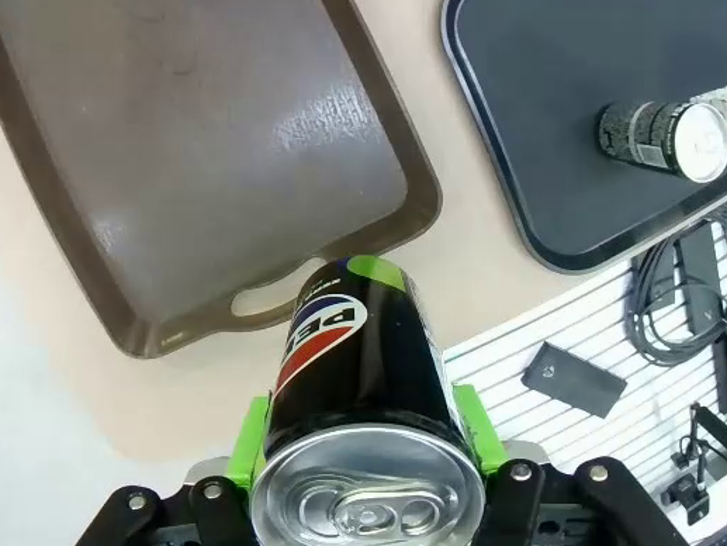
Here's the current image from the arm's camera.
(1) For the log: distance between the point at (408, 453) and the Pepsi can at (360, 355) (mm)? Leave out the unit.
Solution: 33
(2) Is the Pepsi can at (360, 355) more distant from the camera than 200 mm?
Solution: No.
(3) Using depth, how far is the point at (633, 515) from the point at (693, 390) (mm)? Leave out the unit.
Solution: 742
